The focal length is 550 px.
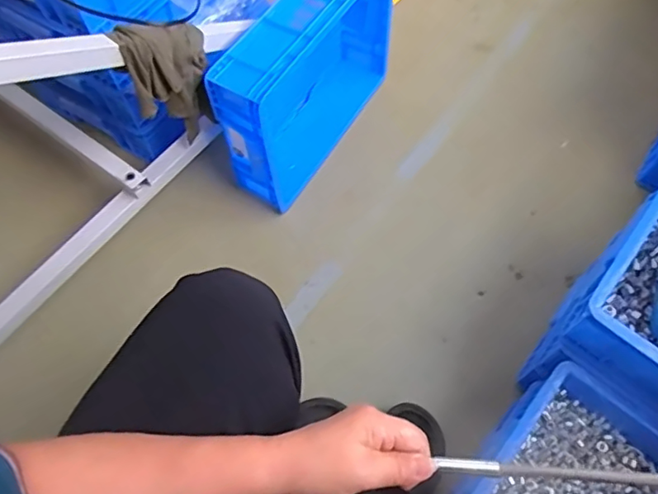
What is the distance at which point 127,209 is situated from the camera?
88.5 cm

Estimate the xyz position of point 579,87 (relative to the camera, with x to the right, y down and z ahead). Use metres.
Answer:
(0.520, -0.330, 1.128)

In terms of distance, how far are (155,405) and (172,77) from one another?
496mm

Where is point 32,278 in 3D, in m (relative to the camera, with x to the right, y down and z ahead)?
(-0.429, 0.046, 0.808)

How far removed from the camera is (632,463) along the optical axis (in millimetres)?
694

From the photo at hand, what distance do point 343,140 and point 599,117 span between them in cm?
52.7

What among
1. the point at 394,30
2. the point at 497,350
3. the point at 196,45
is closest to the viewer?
the point at 196,45

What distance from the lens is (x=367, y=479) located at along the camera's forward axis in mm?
399

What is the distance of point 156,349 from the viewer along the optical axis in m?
0.471

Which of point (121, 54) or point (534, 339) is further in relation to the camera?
point (534, 339)

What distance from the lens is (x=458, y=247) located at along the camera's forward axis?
1.008 meters

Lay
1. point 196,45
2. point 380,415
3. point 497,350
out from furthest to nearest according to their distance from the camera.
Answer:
point 497,350
point 196,45
point 380,415

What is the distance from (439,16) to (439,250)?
57.6 centimetres

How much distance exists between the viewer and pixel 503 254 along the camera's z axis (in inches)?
39.16

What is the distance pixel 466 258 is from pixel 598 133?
1.320ft

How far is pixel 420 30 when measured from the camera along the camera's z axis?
1.222 m

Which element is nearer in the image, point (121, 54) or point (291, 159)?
point (121, 54)

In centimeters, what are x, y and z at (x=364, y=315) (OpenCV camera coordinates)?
(6.2, 11.9, 95.5)

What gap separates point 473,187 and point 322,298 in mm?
366

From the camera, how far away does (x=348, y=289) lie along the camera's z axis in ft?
3.207

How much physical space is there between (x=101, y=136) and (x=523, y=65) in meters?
0.873

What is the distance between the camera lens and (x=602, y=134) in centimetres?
109.8
